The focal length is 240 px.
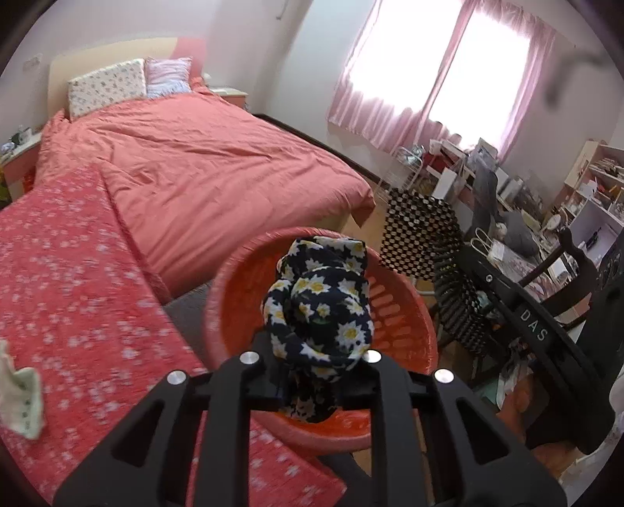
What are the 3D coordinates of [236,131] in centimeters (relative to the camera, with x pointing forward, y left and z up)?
(109.5, 39.2, 65.1)

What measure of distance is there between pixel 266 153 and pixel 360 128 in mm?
1480

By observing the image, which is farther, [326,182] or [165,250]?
[326,182]

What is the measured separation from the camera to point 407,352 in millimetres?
282

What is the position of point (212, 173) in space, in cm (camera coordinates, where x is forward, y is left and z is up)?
(76.1, 34.7, 28.8)

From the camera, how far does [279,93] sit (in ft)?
7.824

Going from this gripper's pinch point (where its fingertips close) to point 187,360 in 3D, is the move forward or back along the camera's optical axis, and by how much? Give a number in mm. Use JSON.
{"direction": "forward", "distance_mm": 26}

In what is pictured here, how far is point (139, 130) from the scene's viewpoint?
2.849 feet

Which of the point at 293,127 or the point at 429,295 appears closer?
the point at 429,295

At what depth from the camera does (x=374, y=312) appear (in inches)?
13.91

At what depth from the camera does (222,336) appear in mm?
190

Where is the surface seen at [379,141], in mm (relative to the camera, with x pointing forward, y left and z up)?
(1956, -619, 1041)

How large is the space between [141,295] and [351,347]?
195 mm

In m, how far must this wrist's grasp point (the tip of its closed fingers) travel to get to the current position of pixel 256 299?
0.223

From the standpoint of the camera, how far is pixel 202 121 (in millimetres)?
1101

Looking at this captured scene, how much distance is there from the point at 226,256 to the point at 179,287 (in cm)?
14.6

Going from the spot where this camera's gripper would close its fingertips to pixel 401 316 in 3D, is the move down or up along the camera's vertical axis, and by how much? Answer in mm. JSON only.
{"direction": "down", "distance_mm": 50}

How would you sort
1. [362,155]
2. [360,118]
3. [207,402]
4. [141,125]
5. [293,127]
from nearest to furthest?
[207,402]
[141,125]
[360,118]
[362,155]
[293,127]

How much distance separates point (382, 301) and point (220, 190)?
0.590 m

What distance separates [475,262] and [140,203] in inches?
29.02

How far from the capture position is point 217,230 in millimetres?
593

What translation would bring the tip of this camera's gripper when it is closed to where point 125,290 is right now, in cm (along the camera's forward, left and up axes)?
(4.1, 17.2, 0.3)

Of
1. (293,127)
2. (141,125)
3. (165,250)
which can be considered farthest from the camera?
(293,127)

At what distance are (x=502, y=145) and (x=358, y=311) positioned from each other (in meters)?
2.185

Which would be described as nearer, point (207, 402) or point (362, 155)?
point (207, 402)

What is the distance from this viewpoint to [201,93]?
1477 mm

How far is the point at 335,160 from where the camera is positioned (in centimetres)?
115.0
